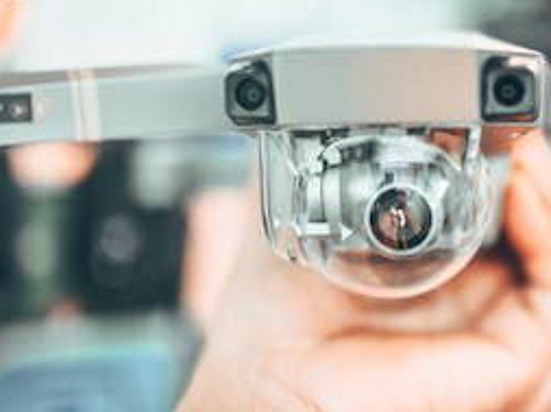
Determine the physical width of the camera lens at (401, 219).
(A) 2.9 cm
(B) 1.4 cm
B

The camera lens at (401, 219) — depth?
(A) 7.7 cm
(B) 33.3 cm
(C) 16.0 cm
B

